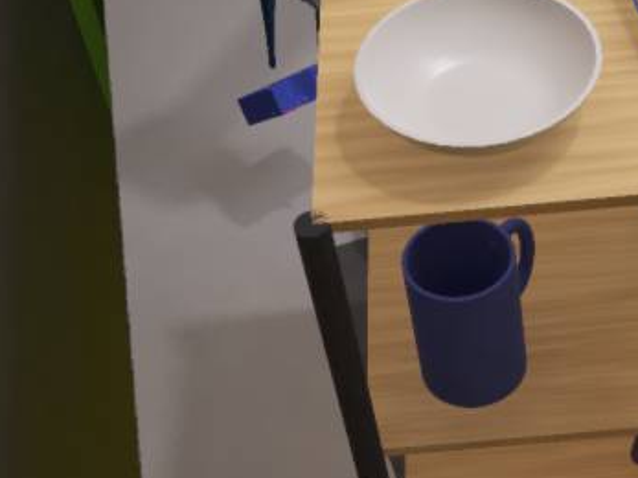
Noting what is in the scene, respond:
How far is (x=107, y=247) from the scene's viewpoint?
1.881m

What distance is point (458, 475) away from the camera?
1205 millimetres

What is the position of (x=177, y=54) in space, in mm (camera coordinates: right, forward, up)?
(-147, 1636, 194)

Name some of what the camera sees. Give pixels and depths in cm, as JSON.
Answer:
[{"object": "bowl", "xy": [478, 68], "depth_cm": 88.5}, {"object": "mug", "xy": [477, 328], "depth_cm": 92.9}]

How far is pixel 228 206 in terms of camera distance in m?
1.468

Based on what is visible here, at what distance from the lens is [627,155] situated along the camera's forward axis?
82.3cm

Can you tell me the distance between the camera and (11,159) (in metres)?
1.446

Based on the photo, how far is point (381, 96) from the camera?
33.84 inches

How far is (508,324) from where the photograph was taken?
943mm

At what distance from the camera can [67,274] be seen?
5.200ft
